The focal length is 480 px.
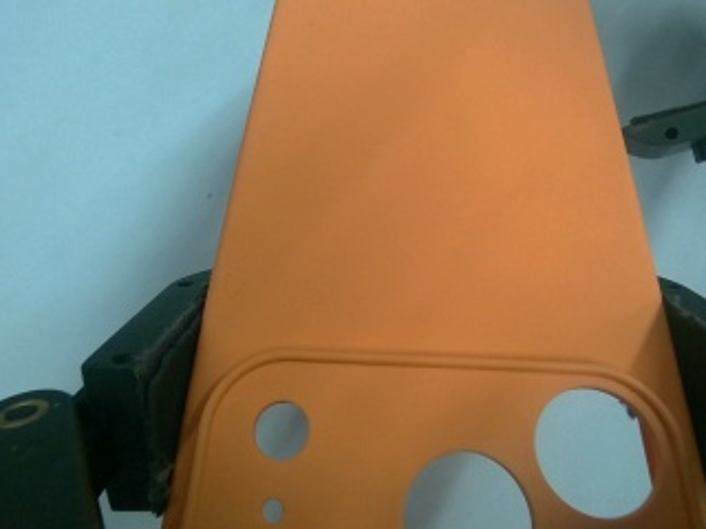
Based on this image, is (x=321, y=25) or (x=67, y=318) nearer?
(x=321, y=25)

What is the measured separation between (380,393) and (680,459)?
0.146 feet

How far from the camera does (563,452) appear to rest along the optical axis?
0.462ft

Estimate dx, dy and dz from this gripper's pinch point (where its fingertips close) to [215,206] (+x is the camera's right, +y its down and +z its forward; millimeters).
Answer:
(-62, -27, 52)

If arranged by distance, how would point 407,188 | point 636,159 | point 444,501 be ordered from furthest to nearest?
point 636,159, point 444,501, point 407,188

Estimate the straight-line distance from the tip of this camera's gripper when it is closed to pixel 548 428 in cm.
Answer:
6.9

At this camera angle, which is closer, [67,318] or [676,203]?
[67,318]

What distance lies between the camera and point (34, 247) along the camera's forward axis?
15.6cm

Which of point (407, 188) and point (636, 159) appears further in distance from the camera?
point (636, 159)

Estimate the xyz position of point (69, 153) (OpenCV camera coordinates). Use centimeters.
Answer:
(-9.7, -3.8, 16.9)

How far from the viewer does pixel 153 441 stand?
0.07m

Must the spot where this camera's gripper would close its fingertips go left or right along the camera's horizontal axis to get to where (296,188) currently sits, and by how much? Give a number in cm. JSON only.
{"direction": "left", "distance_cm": 2.5}

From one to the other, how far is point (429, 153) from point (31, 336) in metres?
0.13

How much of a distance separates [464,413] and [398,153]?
0.155ft

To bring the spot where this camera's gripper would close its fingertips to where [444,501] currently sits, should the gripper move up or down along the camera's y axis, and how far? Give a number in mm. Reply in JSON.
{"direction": "down", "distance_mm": 60}

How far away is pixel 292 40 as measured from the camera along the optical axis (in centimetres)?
10.0

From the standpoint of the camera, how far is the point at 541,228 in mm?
82

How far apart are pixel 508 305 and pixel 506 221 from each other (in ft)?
0.05

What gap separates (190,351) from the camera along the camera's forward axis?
2.98 inches

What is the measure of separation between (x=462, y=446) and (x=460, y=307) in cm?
2.1

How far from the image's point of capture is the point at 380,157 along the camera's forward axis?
0.289 feet

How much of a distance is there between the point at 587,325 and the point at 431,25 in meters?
0.07

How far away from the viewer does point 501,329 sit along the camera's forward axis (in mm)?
74

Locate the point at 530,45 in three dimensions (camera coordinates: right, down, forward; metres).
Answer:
(0.037, -0.046, 0.098)

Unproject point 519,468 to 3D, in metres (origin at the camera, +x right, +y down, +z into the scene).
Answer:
(0.023, 0.028, 0.065)

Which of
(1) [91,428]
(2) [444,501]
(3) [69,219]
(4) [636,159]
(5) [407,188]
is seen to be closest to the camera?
(1) [91,428]

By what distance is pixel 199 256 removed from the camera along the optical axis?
0.517 feet
